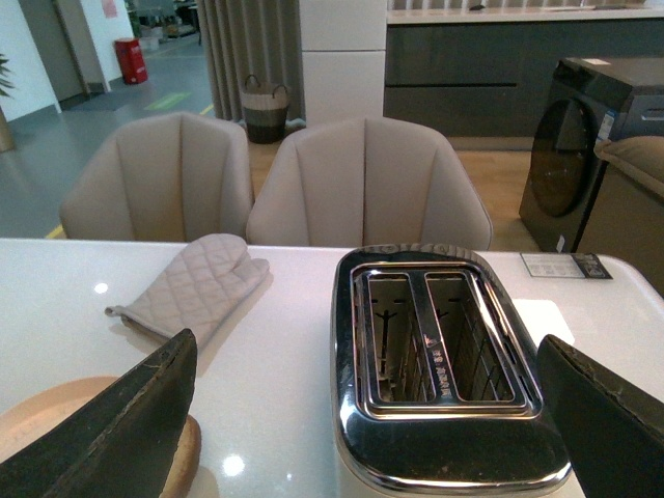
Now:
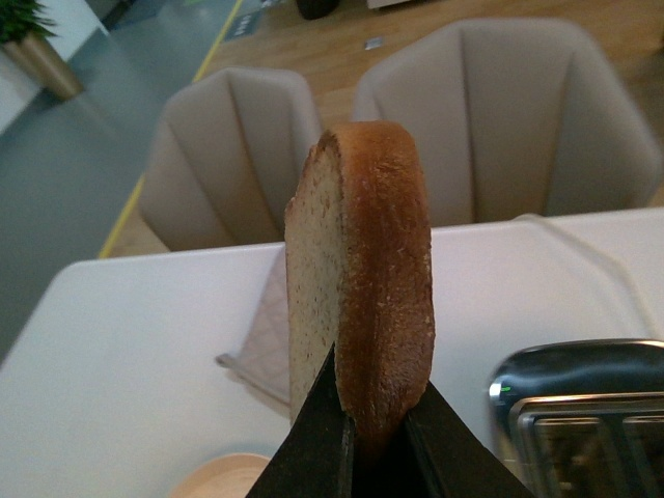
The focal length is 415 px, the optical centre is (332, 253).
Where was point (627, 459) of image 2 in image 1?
[420, 293]
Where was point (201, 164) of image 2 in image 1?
[134, 184]
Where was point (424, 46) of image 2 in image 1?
[338, 123]
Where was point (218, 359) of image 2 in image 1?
[107, 309]
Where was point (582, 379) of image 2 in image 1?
[400, 254]
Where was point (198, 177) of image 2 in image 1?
[127, 195]
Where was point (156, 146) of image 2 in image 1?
[97, 158]
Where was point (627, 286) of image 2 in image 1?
hidden
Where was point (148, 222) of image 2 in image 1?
[65, 221]
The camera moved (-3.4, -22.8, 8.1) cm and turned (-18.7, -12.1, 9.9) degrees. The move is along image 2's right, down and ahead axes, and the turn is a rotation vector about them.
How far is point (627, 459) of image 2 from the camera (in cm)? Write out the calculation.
In image 1: (420, 293)
Lens distortion: small
Without the rotation = (420, 293) rotated by (18.7, 12.1, -9.9) degrees = (516, 128)
Disparity in y = 128 − 459 = -331 px
Pixels from centre = 128 − 253 = -125 px
Depth = (focal length × move down − pixels from centre × move ahead) / disparity = (415 × (-22.8) − (-125) × 8.1) / (-331) = (-9462 − (-1012.5)) / (-331) = -8449.5 / (-331) = 25.5 cm
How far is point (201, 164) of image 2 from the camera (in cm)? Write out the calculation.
In image 1: (134, 184)
Lens distortion: small
Without the rotation = (134, 184) rotated by (18.7, 12.1, -9.9) degrees = (199, 74)
Disparity in y = 74 − 164 = -90 px
Pixels from centre = 74 − 253 = -179 px
Depth = (focal length × move down − pixels from centre × move ahead) / disparity = (415 × (-22.8) − (-179) × 8.1) / (-90) = (-9462 − (-1449.9)) / (-90) = -8012.1 / (-90) = 89.0 cm
